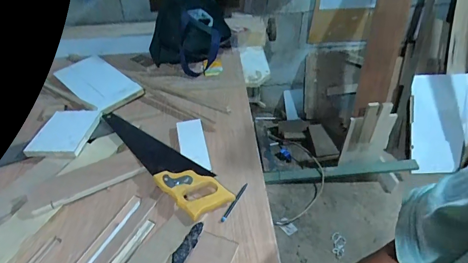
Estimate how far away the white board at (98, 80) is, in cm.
94.2
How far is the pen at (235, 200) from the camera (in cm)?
65.6
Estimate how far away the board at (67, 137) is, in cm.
78.3
